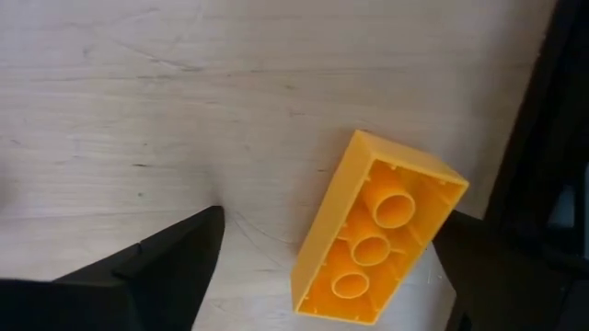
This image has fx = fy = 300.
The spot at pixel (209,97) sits 0.089 meters from the camera.
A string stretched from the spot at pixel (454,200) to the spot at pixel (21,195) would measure 0.140 meters.
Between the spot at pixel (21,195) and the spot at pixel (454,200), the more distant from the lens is the spot at pixel (21,195).
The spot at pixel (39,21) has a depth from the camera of 0.077 meters.
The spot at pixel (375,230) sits 0.088 meters from the camera.
